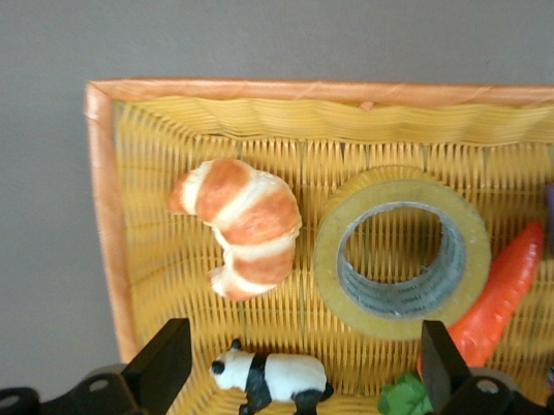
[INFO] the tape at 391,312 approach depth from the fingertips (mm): 104
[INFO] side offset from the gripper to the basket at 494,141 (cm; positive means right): +12.4
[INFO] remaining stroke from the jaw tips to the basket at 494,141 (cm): 12.3
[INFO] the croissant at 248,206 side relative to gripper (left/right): left
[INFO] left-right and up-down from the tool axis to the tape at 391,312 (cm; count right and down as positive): [+5.1, +2.7]
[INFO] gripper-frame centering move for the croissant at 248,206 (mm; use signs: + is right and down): [-41, -46]
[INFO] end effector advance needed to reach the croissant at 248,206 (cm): 9.0
